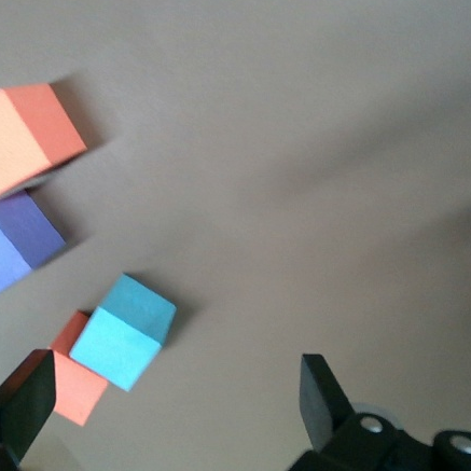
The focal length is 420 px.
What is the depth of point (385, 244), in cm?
34.6
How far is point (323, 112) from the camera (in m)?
0.32
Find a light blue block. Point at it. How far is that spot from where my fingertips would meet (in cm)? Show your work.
Where the fingertips would meet: at (178, 374), depth ≈ 16.4 cm
Light blue block: at (123, 331), depth ≈ 33.7 cm
Forward = object depth - fingertip depth = 33.7 - 16.4 = 17.3 cm
Right of the fingertips ≈ -5.6 cm
Down from the fingertips ≈ 3.0 cm
Straight-line distance = √(forward² + right² + down²) = √(17.3² + (-5.6)² + 3.0²) = 18.4 cm
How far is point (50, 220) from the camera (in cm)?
37.9
